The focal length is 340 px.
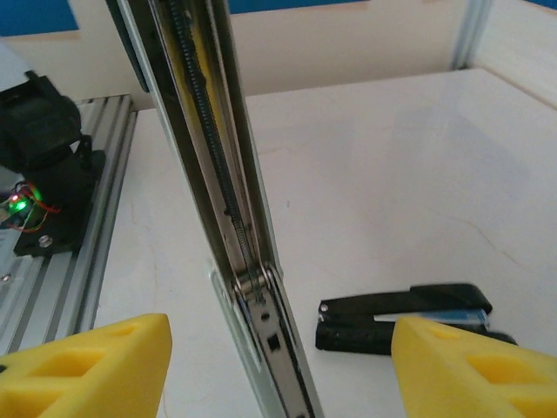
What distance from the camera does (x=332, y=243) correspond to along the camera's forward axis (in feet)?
1.234

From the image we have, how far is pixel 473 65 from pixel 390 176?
500 mm

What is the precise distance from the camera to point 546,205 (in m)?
0.404

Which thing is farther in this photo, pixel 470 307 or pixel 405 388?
pixel 470 307

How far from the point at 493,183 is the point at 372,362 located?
0.302 meters

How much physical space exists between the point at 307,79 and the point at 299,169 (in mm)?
346

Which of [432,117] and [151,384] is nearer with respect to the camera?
[151,384]

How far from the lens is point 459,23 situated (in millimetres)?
724

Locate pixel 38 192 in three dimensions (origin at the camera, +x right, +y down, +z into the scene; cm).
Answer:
(-28.5, -2.0, 40.6)

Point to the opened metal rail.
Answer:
(262, 297)

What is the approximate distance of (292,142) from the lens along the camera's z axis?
0.529 meters

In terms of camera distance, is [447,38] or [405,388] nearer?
[405,388]

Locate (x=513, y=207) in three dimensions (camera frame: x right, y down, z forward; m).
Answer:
(0.282, -0.002, 0.404)

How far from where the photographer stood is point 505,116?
0.563 m

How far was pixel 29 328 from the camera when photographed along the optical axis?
31.5cm

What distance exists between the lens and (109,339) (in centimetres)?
7.5

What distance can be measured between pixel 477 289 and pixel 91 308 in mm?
358

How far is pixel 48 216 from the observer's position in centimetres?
41.2
